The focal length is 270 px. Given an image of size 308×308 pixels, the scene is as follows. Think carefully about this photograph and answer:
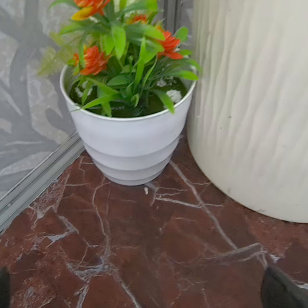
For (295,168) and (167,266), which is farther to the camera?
(167,266)

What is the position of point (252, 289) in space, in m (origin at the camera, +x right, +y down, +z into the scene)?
(0.084, 0.109, 0.251)

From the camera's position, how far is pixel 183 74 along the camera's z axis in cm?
22.2

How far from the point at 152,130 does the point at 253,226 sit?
0.15m

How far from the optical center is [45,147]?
0.38 metres

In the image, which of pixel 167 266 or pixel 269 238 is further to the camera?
pixel 269 238

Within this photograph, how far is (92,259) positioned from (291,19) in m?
0.24

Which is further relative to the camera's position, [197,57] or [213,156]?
[213,156]

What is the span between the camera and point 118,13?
0.580ft

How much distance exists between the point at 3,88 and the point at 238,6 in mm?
257

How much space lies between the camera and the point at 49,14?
30.0 cm

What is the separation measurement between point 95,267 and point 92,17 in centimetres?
20.3

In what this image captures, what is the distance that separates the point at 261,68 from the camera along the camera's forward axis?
187 millimetres

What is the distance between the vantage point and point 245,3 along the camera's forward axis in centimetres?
16.8

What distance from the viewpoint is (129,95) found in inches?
8.09

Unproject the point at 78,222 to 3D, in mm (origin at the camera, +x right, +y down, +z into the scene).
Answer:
(-81, 66, 282)

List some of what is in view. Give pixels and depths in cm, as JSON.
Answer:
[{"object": "pot", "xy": [127, 147], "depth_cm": 24.0}]

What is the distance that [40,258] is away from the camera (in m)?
0.26
